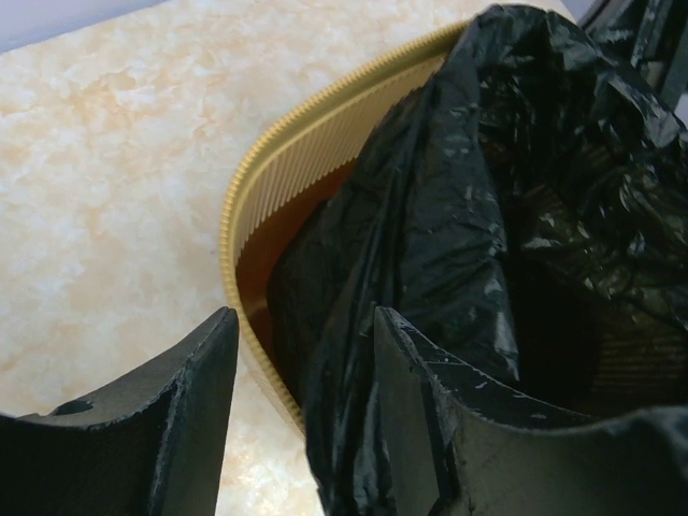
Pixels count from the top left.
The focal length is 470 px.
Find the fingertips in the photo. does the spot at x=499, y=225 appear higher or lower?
higher
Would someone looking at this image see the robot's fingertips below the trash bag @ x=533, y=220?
yes
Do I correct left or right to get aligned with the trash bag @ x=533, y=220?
right
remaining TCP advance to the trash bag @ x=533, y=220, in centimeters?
14.9
